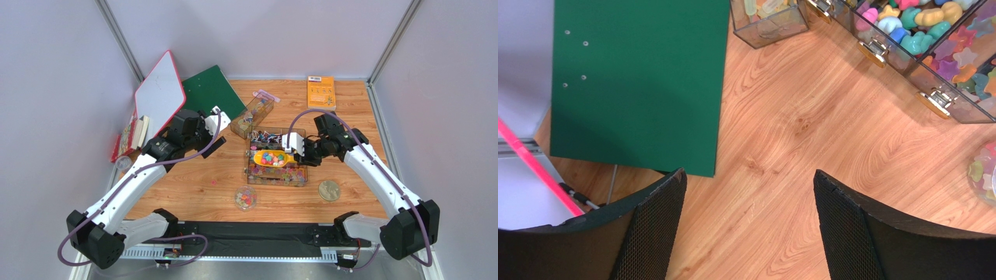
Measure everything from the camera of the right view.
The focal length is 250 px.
gripper approach offset of the box at column 931, row 87	4.9 inches
